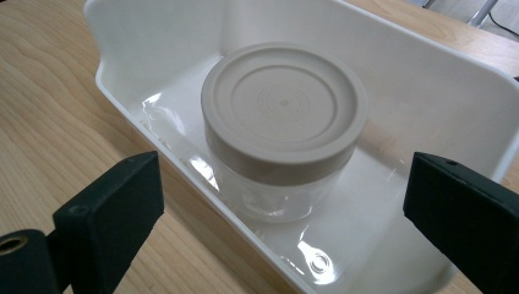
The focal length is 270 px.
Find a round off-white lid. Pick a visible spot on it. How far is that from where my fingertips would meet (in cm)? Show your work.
Where the fingertips would meet: pixel (280, 162), depth ≈ 11.2 cm
Round off-white lid: pixel (285, 101), depth ≈ 13.1 cm
Ahead = object depth - fingertip depth = 13.1 - 11.2 = 1.9 cm
Right of the fingertips ≈ 0.4 cm
Down from the fingertips ≈ -2.9 cm
Total distance = sqrt(ahead^2 + right^2 + down^2) = sqrt(1.9^2 + 0.4^2 + (-2.9)^2) = 3.5 cm
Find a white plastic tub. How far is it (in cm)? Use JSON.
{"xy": [351, 250], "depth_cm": 17.2}
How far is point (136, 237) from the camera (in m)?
0.076
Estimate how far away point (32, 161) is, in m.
0.207
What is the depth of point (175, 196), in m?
0.192
